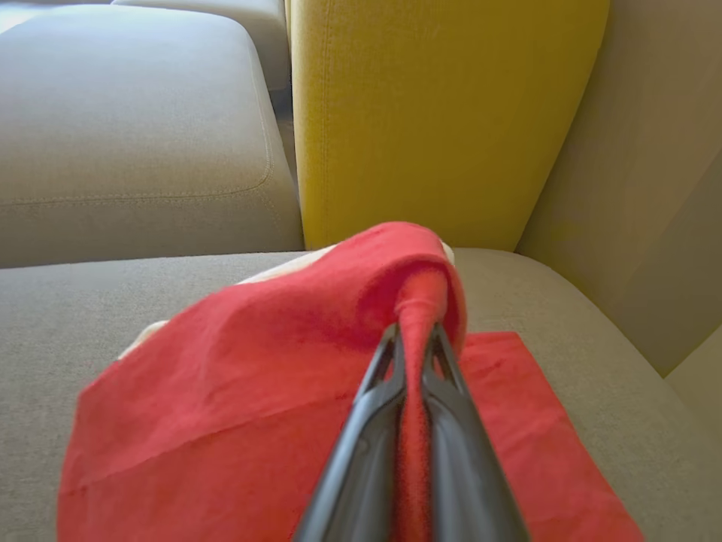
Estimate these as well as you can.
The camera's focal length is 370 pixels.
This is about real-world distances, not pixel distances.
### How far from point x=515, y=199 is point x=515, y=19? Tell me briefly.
Best guess: 184mm.

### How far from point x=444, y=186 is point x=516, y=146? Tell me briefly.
Best guess: 89mm.

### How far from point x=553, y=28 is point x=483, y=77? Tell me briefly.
Best guess: 74mm.

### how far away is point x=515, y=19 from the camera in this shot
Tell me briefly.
About 336mm.

